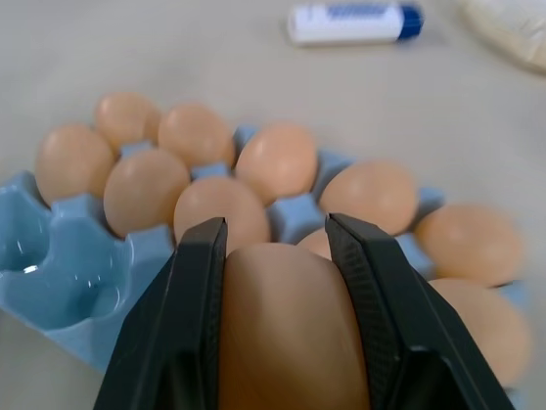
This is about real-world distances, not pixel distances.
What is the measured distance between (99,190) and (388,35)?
0.35 meters

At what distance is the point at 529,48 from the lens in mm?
379

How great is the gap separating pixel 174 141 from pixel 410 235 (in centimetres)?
13.3

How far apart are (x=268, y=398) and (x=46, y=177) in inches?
7.23

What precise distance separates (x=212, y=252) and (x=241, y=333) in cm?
1.6

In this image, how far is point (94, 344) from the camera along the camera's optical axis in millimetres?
136

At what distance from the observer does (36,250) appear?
195mm

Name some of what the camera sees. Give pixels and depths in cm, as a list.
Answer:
- egg [287,339]: 7.1 cm

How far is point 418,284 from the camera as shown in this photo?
6.8cm

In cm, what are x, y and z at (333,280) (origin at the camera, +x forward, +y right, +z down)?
(8.4, 1.3, 1.6)

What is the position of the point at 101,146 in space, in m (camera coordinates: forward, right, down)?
(0.209, -0.095, -0.033)

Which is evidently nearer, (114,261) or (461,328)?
(461,328)

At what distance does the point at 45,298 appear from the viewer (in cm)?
16.4

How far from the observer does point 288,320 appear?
73 mm

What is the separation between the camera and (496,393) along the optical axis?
0.188 feet

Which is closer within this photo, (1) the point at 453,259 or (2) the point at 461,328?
(2) the point at 461,328

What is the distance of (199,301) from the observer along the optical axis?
0.206ft
